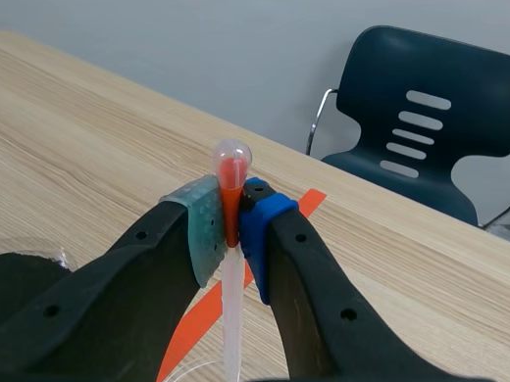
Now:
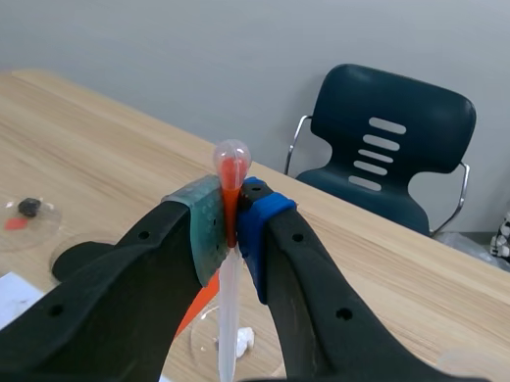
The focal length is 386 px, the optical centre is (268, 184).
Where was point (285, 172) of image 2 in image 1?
[307, 154]
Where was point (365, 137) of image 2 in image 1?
[401, 114]
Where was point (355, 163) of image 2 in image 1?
[388, 145]
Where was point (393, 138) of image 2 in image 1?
[435, 115]
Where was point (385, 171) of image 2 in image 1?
[424, 155]
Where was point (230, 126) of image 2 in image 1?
[243, 104]
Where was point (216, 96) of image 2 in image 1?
[226, 68]
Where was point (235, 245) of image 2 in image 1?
on the gripper
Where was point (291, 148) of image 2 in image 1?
[313, 127]
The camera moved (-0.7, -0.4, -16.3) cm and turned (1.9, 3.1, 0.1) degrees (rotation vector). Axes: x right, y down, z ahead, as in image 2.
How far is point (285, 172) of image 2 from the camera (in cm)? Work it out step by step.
Match in image 1: (307, 154)
Lens distortion: small
With the camera's turn undone = (307, 154) rotated by (-1.9, -3.1, -0.1) degrees = (286, 167)
Shift in y = 167 - 172 = -5 px, too small to triangulate
Depth by eye: about 124.4 cm
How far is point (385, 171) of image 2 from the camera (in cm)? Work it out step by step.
Match in image 1: (424, 155)
Lens distortion: small
With the camera's turn undone = (424, 155) rotated by (-1.9, -3.1, -0.1) degrees = (400, 168)
Shift in x = 400 - 385 = 15 px
Pixels from centre = 400 - 268 = 132 px
Depth = (focal length * move right - pixels from centre * move ahead) / shift = (386 * (-0.7) - 132 * (-16.3)) / 15 = (-270.2 - (-2151.6)) / 15 = 1881.4 / 15 = 125.4 cm
